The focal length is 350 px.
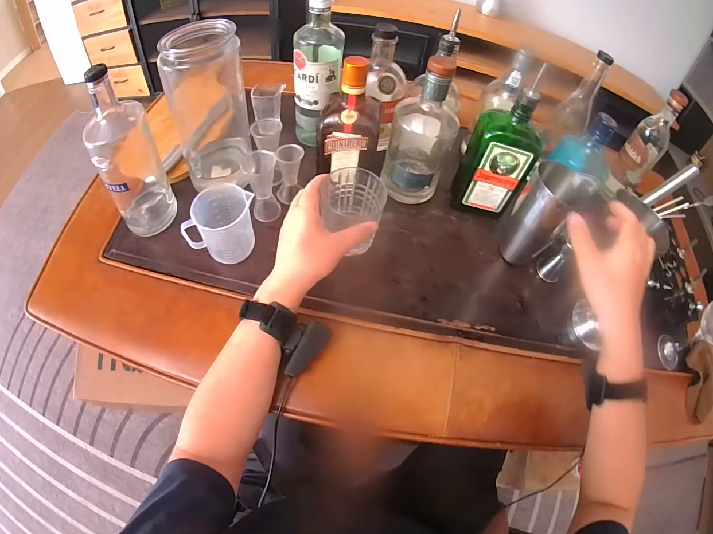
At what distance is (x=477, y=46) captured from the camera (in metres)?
1.364

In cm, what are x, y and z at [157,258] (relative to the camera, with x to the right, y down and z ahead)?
(-29.5, -1.4, 46.6)

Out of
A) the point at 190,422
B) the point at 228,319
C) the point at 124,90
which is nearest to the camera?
the point at 190,422

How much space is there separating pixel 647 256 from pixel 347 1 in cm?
140.7

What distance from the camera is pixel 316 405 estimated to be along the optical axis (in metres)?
0.385

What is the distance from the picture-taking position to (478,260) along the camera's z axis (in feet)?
1.703

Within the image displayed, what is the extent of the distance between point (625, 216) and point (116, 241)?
68.5cm

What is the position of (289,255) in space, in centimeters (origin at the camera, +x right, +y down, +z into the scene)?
(-7.3, -1.3, 38.1)

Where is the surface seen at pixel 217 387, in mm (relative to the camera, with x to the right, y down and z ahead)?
(-141, 122, 324)

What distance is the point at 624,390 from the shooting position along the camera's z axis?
268 mm

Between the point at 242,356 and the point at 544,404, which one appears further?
the point at 544,404

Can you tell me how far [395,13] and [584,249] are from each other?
1.243 meters

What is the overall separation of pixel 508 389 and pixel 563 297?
195mm

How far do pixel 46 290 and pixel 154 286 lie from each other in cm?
21.7

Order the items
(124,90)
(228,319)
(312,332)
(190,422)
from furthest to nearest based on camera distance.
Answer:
1. (124,90)
2. (228,319)
3. (312,332)
4. (190,422)

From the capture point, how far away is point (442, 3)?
1296 mm

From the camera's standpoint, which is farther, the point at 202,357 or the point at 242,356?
the point at 202,357

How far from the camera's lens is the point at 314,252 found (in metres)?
0.379

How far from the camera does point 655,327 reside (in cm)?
46.8

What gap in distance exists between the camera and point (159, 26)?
1252 millimetres

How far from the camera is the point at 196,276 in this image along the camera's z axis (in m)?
0.458

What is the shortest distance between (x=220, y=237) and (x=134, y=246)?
16.3 centimetres

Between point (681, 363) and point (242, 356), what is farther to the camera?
point (681, 363)
